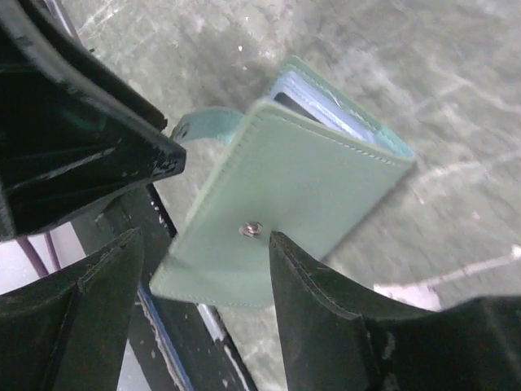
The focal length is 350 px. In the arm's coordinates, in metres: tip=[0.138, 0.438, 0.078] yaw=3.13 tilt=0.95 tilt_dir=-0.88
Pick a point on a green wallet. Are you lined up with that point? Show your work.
Green wallet: pixel (286, 181)
Where the gripper would land, going straight down: (204, 238)
Offset right in the image ≈ 0.031 m
Offset up in the image ≈ 0.026 m
Image right, in the arm's axes = (cos(yaw), sin(yaw)) = (cos(3.13), sin(3.13)) = (-1.000, 0.012)
Image up, in the arm's axes = (-sin(yaw), cos(yaw)) = (-0.012, -1.000)
Move = offset right × image right + offset up × image up = 0.031 × (-1.000, 0.012) + 0.026 × (-0.012, -1.000) = (-0.031, -0.026) m
Target = tip + move = (0.138, 0.438) + (-0.031, -0.026) = (0.107, 0.412) m
Length of the move = √((-0.031)² + (-0.026)²) = 0.040 m
Lined up (within 0.02 m)? 0.040 ≥ 0.02, so no
